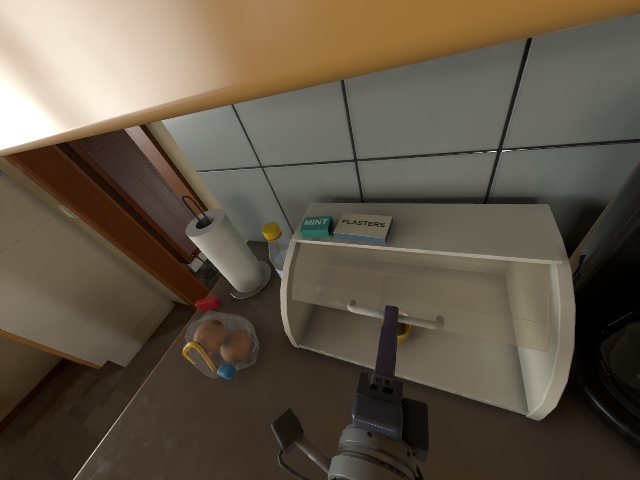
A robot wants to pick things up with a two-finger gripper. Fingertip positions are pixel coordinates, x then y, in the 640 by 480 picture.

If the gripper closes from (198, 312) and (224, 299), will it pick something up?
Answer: Yes

